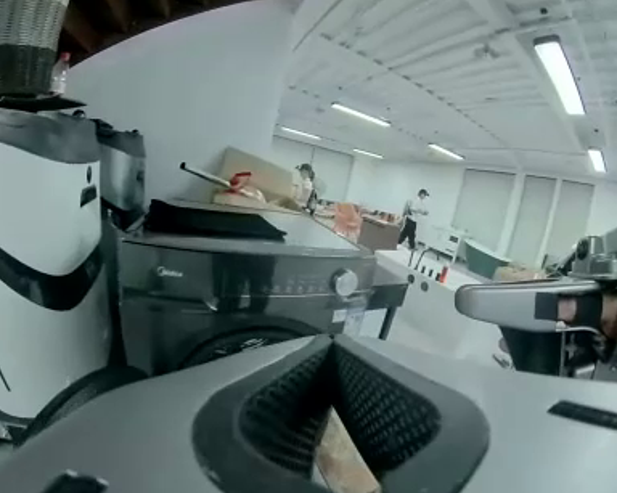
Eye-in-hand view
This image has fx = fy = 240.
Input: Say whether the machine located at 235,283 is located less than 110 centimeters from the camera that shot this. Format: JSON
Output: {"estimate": true}
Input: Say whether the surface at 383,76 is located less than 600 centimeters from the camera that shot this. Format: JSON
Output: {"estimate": true}
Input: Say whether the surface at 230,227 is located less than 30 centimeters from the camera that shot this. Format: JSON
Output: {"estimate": false}
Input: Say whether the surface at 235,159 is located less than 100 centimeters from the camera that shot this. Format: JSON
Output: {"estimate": false}
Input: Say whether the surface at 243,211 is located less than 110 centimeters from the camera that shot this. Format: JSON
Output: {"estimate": true}
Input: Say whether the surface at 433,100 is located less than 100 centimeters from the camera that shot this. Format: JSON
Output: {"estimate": false}
